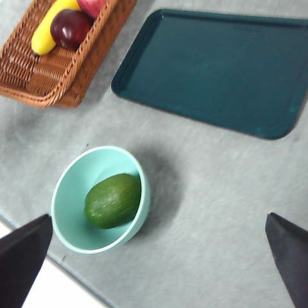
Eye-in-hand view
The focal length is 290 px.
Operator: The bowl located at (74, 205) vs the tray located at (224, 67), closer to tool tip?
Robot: the bowl
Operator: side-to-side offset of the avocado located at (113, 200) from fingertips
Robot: left: 5.1 cm
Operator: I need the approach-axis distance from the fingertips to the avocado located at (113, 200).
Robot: around 18.0 cm
